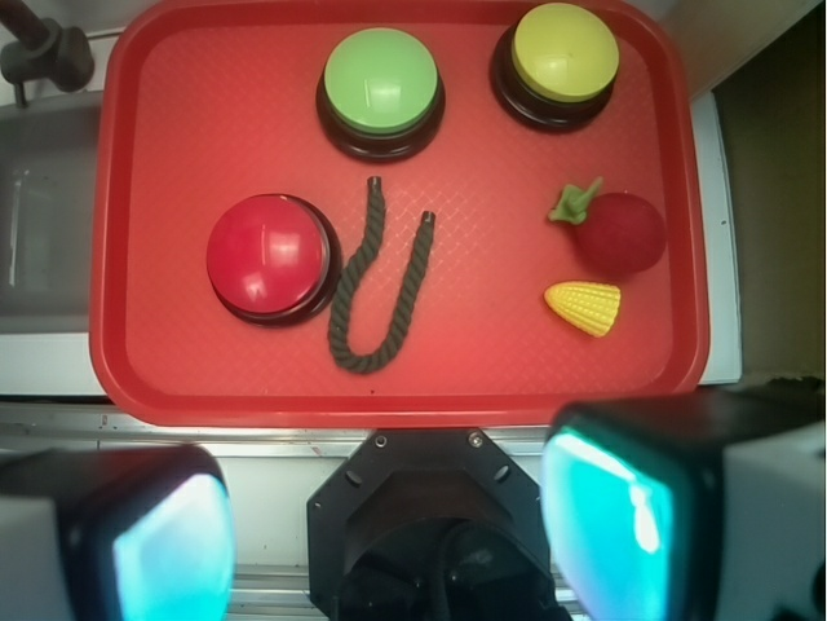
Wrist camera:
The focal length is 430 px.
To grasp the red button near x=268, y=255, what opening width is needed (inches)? 3.2 in
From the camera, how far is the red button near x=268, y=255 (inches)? 9.9 in
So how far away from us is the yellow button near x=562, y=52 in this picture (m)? 0.259 m
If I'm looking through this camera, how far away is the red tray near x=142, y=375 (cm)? 28.0 cm
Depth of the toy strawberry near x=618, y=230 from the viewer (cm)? 25.9 cm
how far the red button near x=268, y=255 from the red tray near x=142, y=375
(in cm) 12.4 cm
